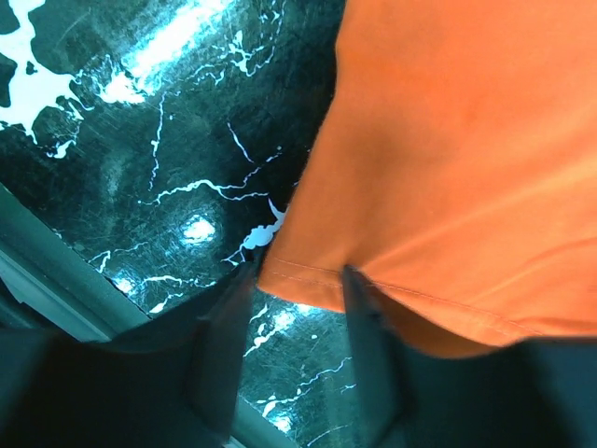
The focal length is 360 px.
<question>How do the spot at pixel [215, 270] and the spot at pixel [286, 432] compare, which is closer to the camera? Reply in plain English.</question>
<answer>In the comparison between the spot at pixel [215, 270] and the spot at pixel [286, 432], the closer to the camera is the spot at pixel [215, 270].</answer>
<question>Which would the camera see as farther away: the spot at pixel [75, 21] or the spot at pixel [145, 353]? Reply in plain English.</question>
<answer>Of the spot at pixel [75, 21] and the spot at pixel [145, 353], the camera is farther from the spot at pixel [75, 21].</answer>
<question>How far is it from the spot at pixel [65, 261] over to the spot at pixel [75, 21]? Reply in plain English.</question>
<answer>The real-world distance between the spot at pixel [65, 261] and the spot at pixel [75, 21] is approximately 8.9 centimetres.</answer>
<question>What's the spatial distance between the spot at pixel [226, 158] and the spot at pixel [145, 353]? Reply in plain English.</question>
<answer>distance from the spot at pixel [226, 158] to the spot at pixel [145, 353] is roughly 9.0 centimetres</answer>
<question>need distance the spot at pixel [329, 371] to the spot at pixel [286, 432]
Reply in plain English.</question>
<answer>Measured in 3D, the distance from the spot at pixel [329, 371] to the spot at pixel [286, 432] is 4.9 centimetres.</answer>
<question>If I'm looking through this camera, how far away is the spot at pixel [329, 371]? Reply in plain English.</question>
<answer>The spot at pixel [329, 371] appears at a camera distance of 17.8 centimetres.</answer>
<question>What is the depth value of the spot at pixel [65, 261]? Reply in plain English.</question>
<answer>The distance from the camera to the spot at pixel [65, 261] comes out to 14.7 centimetres.</answer>
